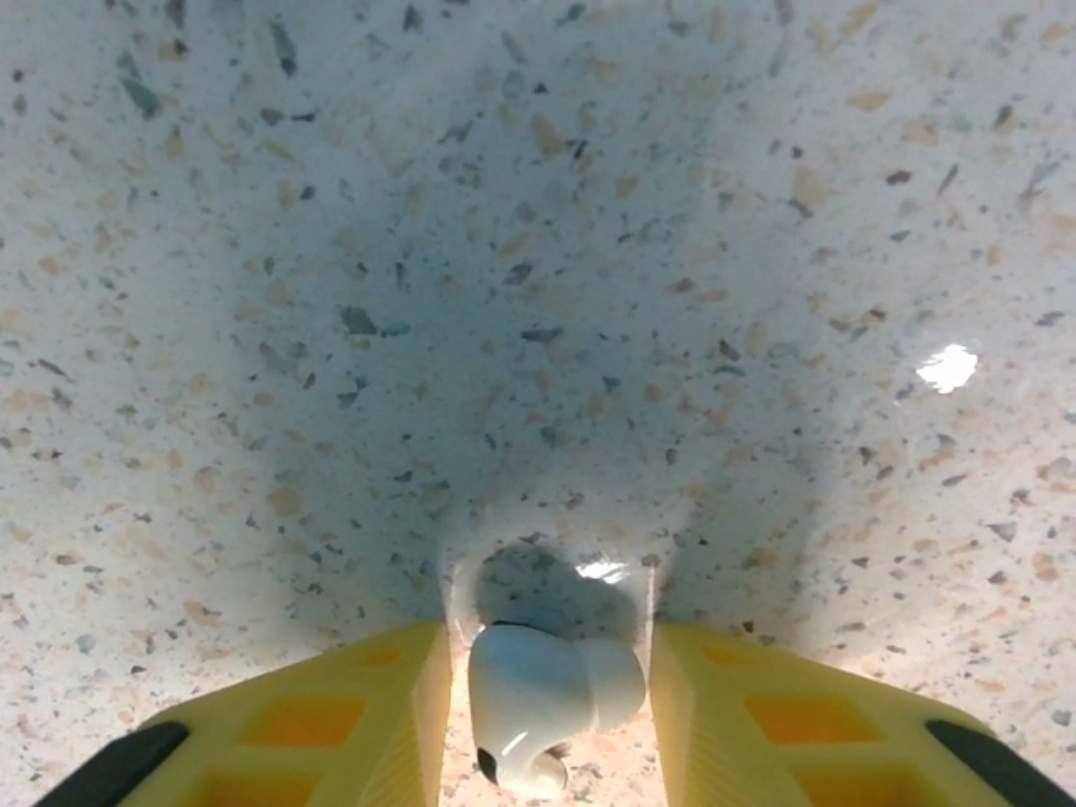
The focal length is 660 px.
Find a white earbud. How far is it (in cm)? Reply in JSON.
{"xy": [543, 688], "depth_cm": 8.2}
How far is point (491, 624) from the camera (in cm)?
8.7
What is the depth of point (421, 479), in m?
0.083
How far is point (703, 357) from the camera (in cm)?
7.5
